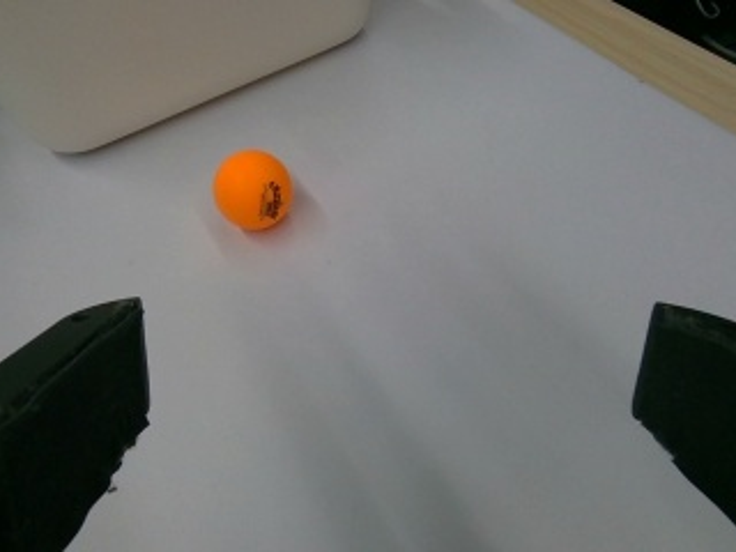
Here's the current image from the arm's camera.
Seen from the camera, the point at <493, 445> lies at a depth of 8.1 inches.
In this photo, of the point at <474, 504> and the point at <709, 281>, the more distant one is the point at <709, 281>.
Comparing how far the point at <212, 389> and the point at <428, 77> are from the camera, the farther is the point at <428, 77>.
Seen from the camera, the point at <325, 424> lies at a depth of 8.3 inches.
A string stretched from the point at <212, 389> to the point at <141, 100> would measure 7.1 inches.
Seen from the camera, the point at <141, 100> lies at a depth of 11.2 inches.
